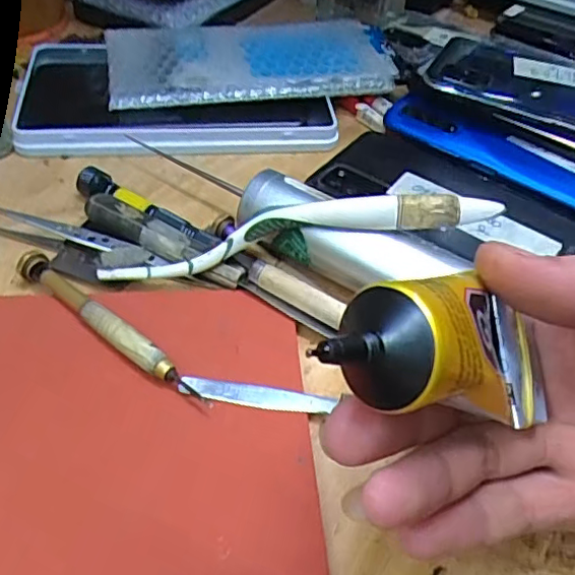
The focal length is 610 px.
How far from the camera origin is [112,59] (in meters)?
0.372

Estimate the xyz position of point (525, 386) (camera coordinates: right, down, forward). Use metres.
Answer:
(0.066, 0.028, 0.169)

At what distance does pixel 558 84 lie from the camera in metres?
0.343

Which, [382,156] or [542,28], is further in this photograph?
[542,28]

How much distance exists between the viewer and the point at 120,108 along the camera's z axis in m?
0.338

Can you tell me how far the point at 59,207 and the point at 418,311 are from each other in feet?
0.771

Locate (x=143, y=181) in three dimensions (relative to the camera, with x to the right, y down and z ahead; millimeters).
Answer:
(-78, -57, 329)

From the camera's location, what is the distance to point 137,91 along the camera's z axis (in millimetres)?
345

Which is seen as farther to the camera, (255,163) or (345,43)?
(345,43)

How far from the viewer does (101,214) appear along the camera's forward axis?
283mm

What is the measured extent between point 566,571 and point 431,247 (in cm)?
12.8

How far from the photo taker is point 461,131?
344mm

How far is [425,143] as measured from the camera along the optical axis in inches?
13.48

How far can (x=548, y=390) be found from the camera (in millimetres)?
182

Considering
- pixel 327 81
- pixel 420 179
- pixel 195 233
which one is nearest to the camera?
pixel 195 233

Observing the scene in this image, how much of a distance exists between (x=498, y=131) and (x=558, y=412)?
206 millimetres

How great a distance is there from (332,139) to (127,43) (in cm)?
14.6

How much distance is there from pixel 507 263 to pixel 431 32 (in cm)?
33.6

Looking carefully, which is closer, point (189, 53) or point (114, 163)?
point (114, 163)

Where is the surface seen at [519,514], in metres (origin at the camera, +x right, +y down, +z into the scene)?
(0.067, 0.065, 0.175)

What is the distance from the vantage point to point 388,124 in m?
0.361

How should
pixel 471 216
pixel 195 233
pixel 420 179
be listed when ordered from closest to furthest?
pixel 471 216
pixel 195 233
pixel 420 179

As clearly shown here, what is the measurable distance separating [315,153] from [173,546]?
230 mm
